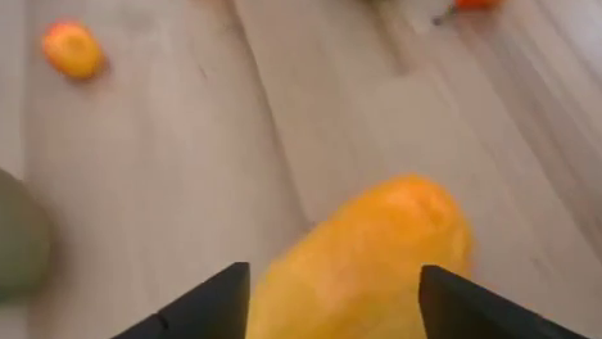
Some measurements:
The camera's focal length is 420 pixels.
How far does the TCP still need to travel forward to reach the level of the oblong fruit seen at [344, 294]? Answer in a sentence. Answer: The gripper's remaining advance to be level with the oblong fruit seen at [344, 294] is 0.018 m.
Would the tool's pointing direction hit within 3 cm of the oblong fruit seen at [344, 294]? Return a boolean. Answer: True
